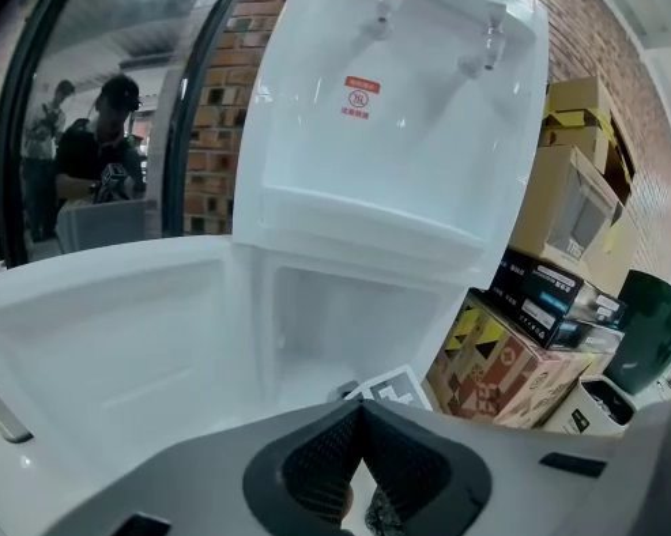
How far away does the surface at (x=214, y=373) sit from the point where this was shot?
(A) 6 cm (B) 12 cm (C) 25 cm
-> C
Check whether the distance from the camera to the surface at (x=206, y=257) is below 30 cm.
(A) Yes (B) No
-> A
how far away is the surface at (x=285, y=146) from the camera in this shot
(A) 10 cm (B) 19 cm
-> B
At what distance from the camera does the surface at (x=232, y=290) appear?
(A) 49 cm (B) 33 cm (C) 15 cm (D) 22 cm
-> D
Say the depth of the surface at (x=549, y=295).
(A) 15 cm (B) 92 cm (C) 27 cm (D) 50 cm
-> C
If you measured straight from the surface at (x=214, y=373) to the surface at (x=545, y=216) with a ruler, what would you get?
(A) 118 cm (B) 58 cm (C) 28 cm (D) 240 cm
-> B
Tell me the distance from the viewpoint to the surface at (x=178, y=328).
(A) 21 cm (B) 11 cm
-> A
